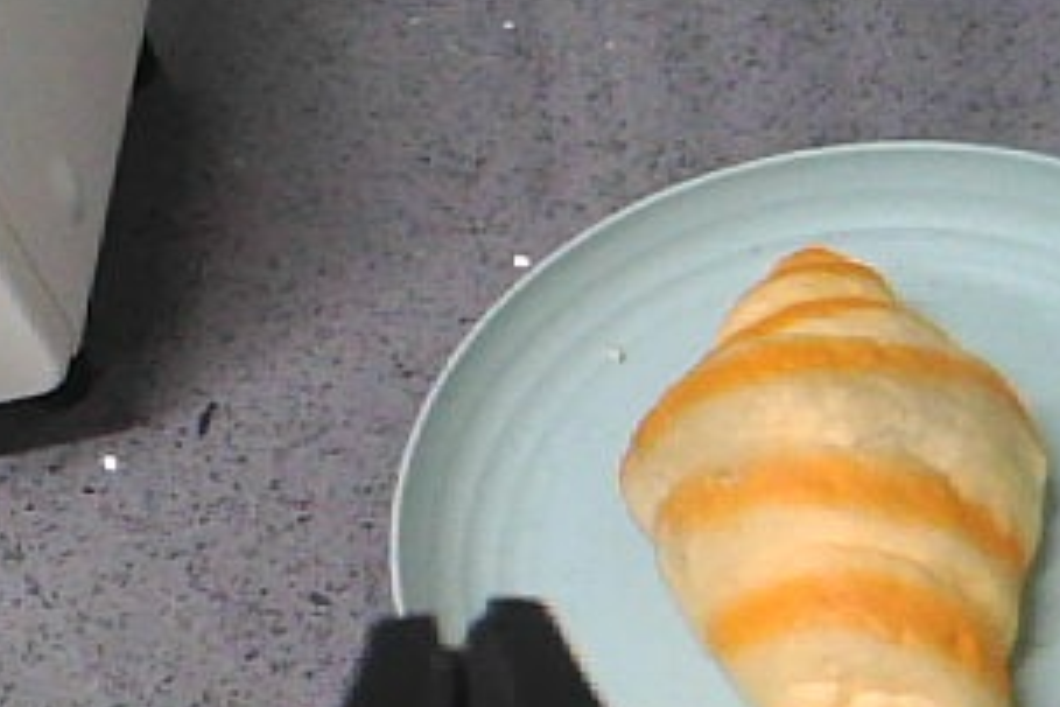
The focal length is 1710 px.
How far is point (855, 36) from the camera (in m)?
0.498
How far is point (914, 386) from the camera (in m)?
0.337
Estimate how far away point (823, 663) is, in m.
0.312
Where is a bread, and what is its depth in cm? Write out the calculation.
Pixel: (834, 484)
Endpoints: (726, 665), (1045, 483)
Size in pixels = √((1045 − 726)² + (665 − 483)²) = 367 px
Actual size ≈ 7.4 cm
Distance from the camera = focal length × actual size / size in pixels = 1710 × 7.4 / 367 = 34.5 cm
